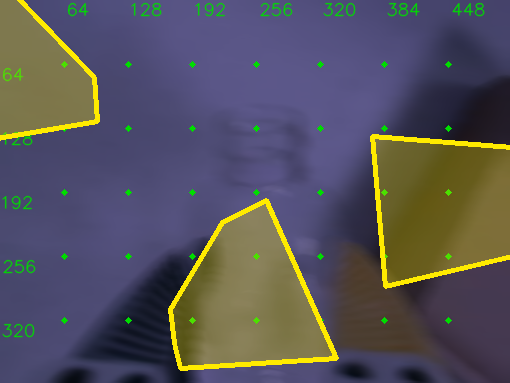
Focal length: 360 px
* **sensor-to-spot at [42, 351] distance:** 17 cm
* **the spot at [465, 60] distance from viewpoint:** 23 cm
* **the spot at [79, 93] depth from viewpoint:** 18 cm
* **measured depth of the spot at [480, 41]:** 23 cm
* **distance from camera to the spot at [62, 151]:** 18 cm
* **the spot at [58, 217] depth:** 17 cm
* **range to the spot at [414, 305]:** 15 cm
